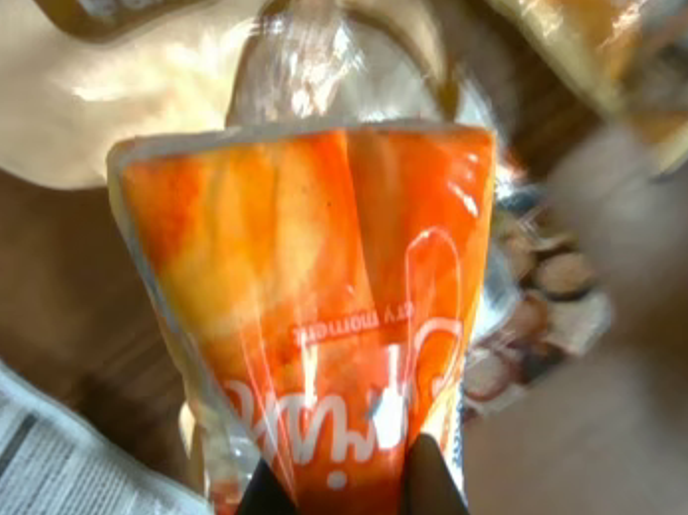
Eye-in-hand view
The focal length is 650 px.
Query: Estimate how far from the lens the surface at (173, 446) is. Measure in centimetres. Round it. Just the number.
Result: 23
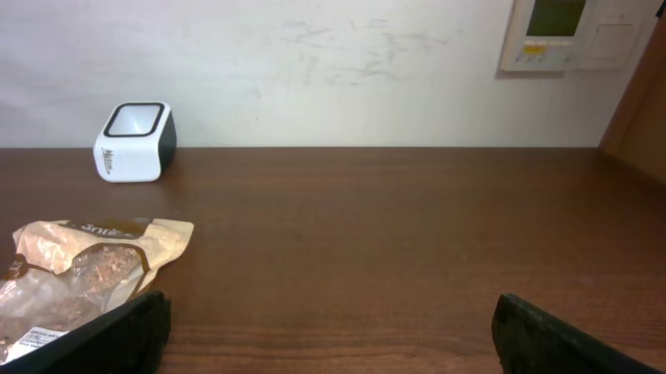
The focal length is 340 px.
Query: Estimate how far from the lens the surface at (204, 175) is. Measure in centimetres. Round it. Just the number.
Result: 53
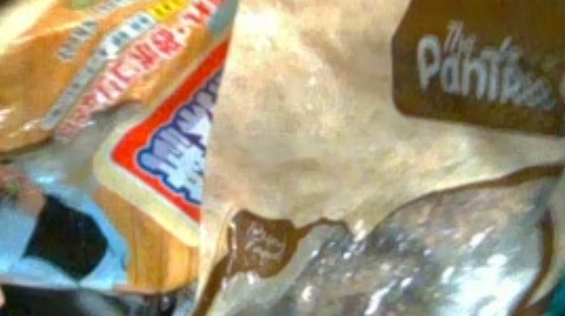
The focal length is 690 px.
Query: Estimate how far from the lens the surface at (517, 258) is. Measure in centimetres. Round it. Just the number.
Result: 23
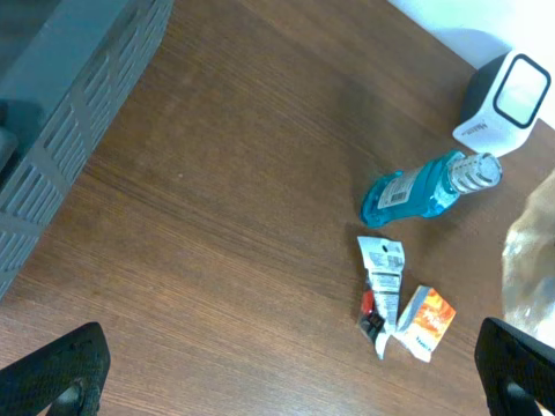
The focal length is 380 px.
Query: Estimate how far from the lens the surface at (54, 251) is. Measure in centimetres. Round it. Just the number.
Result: 35
